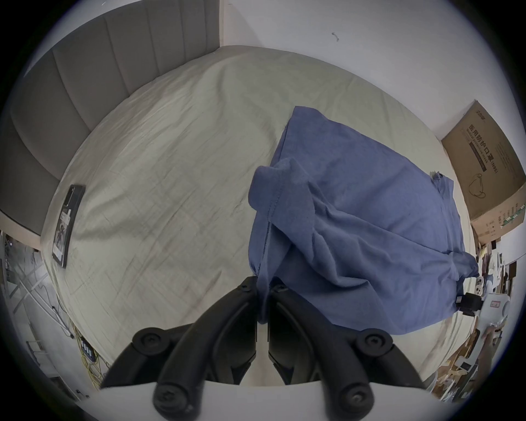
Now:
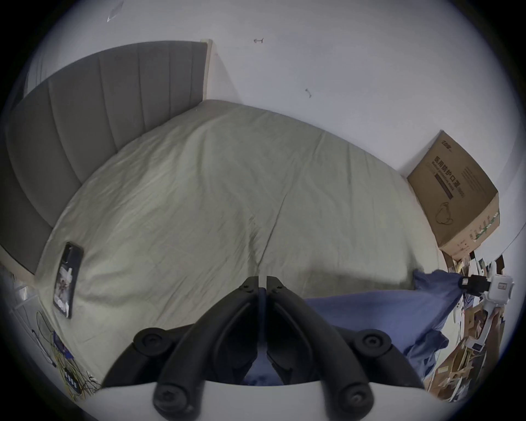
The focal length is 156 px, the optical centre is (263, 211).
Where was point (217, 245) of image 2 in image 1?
[236, 152]
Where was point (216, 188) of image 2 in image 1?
[237, 103]
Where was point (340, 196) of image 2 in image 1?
[378, 128]
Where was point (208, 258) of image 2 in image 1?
[223, 166]
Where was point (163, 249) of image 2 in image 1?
[169, 161]
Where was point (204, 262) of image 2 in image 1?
[217, 170]
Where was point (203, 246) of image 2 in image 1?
[218, 154]
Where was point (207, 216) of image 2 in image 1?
[225, 126]
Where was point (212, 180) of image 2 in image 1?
[232, 97]
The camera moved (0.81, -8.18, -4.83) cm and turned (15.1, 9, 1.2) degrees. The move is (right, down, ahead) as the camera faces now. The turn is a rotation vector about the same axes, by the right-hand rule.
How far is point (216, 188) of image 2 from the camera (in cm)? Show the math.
Same point in image 1: (237, 103)
Lens distortion: too large to triangulate
Estimated depth ≈ 32.5 cm
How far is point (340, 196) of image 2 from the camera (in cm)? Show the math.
Same point in image 1: (378, 128)
Lens distortion: too large to triangulate
Estimated depth ≈ 41.2 cm
